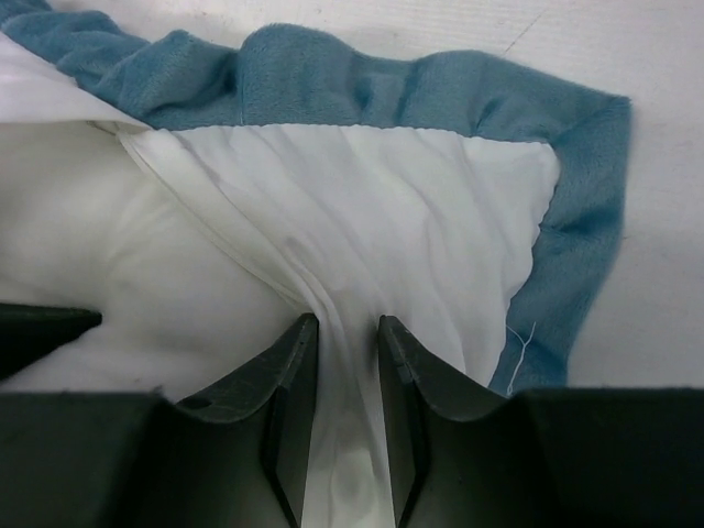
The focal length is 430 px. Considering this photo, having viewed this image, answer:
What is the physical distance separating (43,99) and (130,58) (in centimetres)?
3.7

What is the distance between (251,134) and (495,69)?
106mm

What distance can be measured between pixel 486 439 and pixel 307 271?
12.2 cm

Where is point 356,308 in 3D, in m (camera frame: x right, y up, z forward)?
(0.003, -0.017, 0.157)

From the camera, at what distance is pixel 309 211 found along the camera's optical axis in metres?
0.163

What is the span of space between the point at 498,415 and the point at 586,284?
164 millimetres

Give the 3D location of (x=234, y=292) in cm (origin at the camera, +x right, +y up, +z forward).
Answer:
(-4.4, -1.1, 16.5)

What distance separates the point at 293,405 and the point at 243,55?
154 mm

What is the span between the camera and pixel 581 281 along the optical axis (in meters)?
0.176

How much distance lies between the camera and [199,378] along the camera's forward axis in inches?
6.36

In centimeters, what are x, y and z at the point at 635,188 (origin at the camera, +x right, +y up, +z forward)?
(11.9, 3.1, 17.8)

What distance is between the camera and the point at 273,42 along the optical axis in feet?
0.597

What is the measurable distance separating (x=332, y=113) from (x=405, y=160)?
0.037 meters

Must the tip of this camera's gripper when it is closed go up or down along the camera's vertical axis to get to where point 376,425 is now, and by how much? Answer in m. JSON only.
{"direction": "down", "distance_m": 0.039}

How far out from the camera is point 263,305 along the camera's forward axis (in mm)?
164

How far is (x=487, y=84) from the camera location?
18.3 centimetres

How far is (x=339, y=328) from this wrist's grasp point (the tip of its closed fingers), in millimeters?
6

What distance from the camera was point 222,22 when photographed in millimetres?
236

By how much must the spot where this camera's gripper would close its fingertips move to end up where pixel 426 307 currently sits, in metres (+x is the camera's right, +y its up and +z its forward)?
(0.031, 0.002, 0.011)

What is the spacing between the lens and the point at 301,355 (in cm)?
10.5

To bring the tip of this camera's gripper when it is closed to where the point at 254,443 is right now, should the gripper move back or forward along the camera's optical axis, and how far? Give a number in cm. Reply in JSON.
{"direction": "back", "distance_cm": 9.0}

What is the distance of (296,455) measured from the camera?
96 mm
